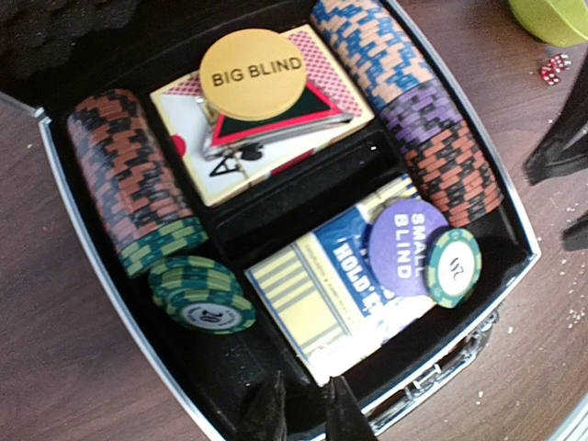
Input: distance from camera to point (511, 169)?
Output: 187 mm
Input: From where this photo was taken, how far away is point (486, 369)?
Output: 176 mm
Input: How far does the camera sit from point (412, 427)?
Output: 165 mm
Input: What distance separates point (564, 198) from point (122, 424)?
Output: 364 mm
